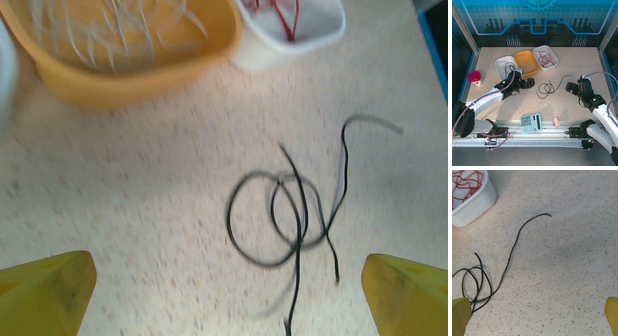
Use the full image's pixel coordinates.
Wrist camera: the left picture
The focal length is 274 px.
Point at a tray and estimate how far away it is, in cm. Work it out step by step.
Pixel: (139, 77)
Opposite edges: (29, 54), (228, 54)
Span in pixels = 228 - 29 = 199 px
Physical span: about 12.9 cm
Depth = focal length * physical span / span in pixels = 274 * 12.9 / 199 = 17.8 cm
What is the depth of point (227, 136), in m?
0.273
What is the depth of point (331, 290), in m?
0.286
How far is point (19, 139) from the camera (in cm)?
18.8
